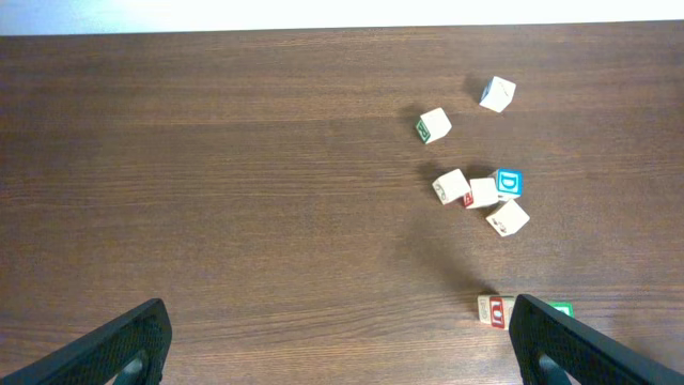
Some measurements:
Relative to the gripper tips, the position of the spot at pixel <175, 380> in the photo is lower.
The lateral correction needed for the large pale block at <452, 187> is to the right.
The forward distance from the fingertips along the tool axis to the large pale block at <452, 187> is 30.7 centimeters.
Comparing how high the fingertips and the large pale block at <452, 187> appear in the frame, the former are lower.
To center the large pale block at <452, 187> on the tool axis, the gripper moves 13.2 centimeters to the right and 10.5 centimeters down.
